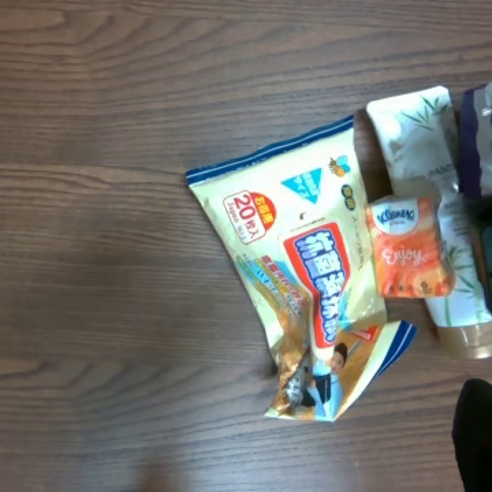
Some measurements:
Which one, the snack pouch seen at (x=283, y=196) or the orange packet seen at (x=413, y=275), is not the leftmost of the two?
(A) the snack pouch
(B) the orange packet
(B)
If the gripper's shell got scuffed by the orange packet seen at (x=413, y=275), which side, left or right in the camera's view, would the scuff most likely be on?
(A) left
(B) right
(B)
